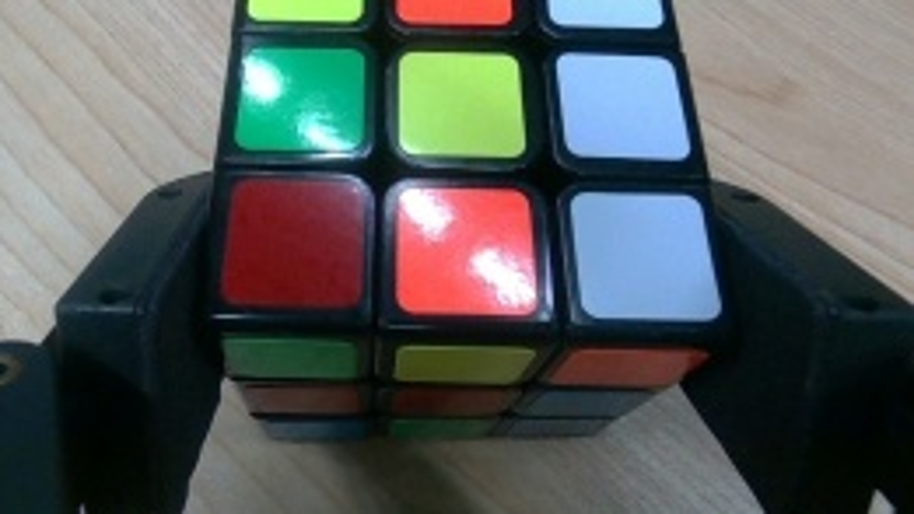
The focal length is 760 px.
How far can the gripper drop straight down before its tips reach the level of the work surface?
0.027 meters
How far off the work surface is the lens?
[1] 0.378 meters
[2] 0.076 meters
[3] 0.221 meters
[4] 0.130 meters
[4] 0.130 meters
